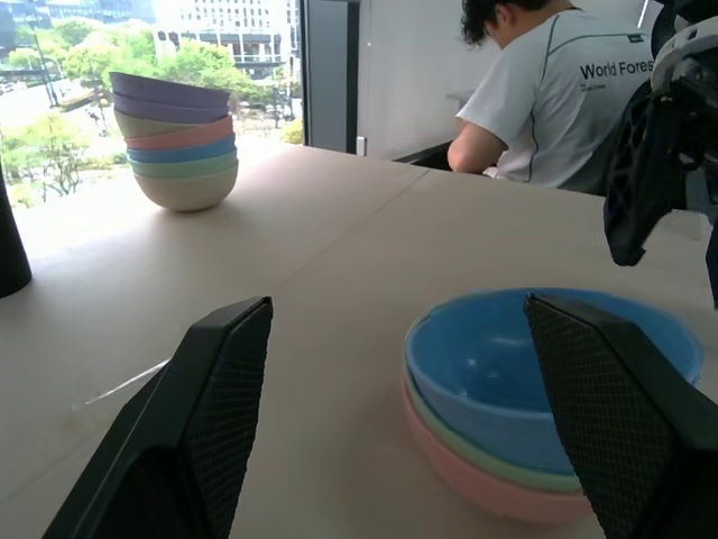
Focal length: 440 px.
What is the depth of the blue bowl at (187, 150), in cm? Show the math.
Actual size ~ 12.3 cm
Edge pixels: (130, 158), (234, 145)
Size in pixels = sqrt((234 - 130)**2 + (158 - 145)**2) = 105 px
Depth = focal length * actual size / size in pixels = 440 * 12.3 / 105 = 51.5 cm
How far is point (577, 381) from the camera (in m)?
0.079
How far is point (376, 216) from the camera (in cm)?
54.0
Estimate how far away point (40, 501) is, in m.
0.224
